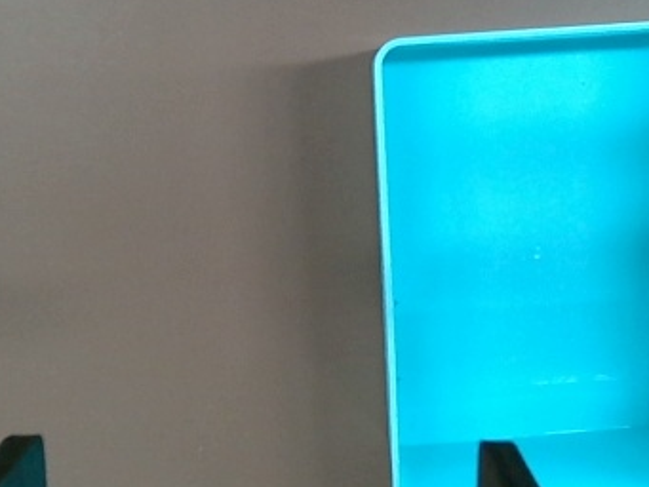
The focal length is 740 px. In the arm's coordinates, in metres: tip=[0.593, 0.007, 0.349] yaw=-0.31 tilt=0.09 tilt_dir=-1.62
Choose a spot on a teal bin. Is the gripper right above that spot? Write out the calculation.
Teal bin: pixel (589, 185)
Going straight down, the gripper lands at: (283, 174)
Error right in the image ~ 0.215 m
Error up in the image ~ -0.012 m
Image right, in the arm's axes = (cos(yaw), sin(yaw)) = (cos(-0.31), sin(-0.31)) = (0.952, -0.305)
Image up, in the arm's axes = (-sin(yaw), cos(yaw)) = (0.305, 0.952)
Move = error right * image right + error up * image up = 0.215 * (0.952, -0.305) + (-0.012) * (0.305, 0.952) = (0.201, -0.077) m
Goal = tip + move = (0.593, 0.007) + (0.201, -0.077) = (0.794, -0.070) m
Distance to move = sqrt(0.201**2 + (-0.077)**2) = 0.215 m
Lined up (within 0.02 m)? 0.215 >= 0.02, so no
